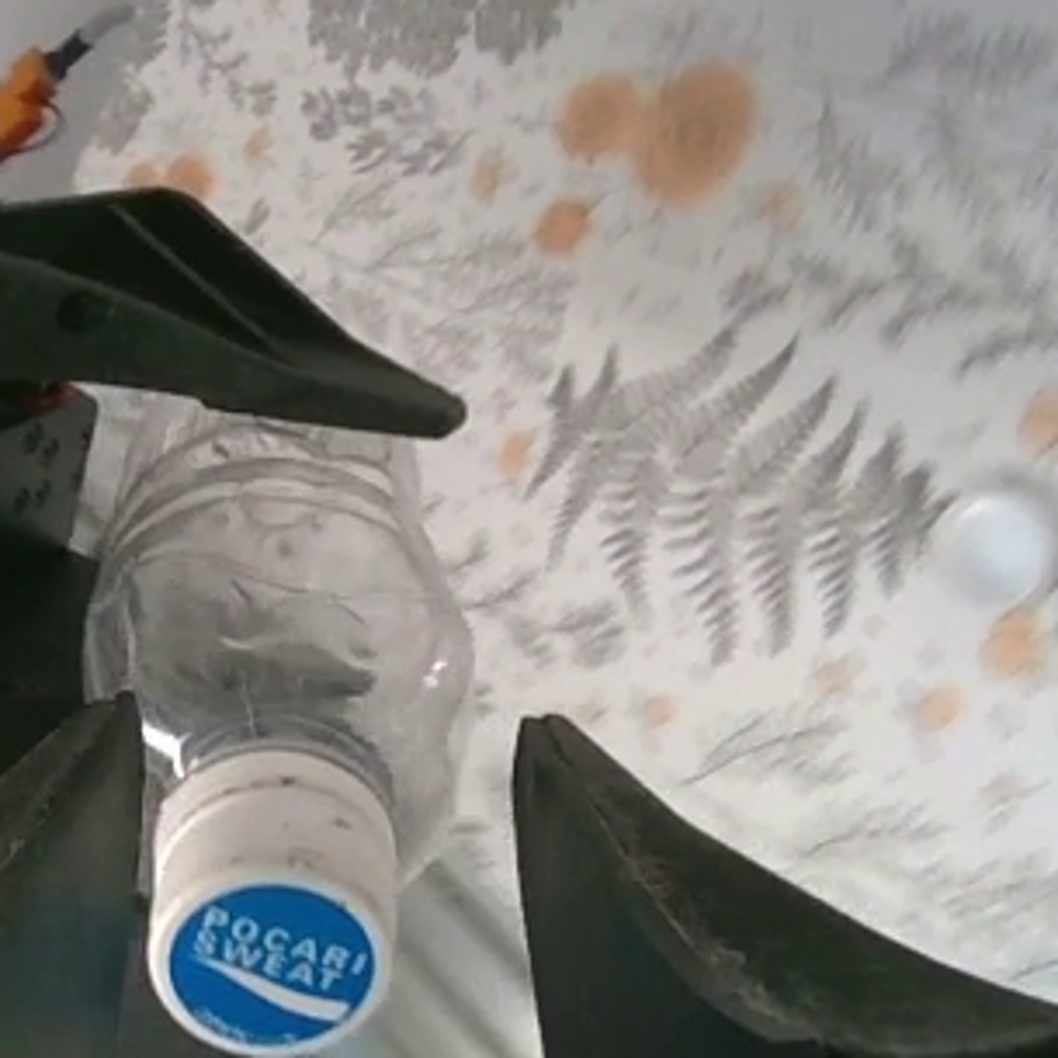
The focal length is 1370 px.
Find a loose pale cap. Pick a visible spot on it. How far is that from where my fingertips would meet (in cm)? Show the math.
Where the fingertips would meet: at (327, 735), depth ≈ 14.9 cm
Loose pale cap: at (997, 542), depth ≈ 36.1 cm
Forward = object depth - fingertip depth = 36.1 - 14.9 = 21.2 cm
Right of the fingertips ≈ 17.6 cm
Down from the fingertips ≈ -2.4 cm
Straight-line distance = √(forward² + right² + down²) = √(21.2² + 17.6² + (-2.4)²) = 27.7 cm
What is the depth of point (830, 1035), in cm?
6.0
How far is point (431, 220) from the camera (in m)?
0.530
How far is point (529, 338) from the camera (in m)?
0.487
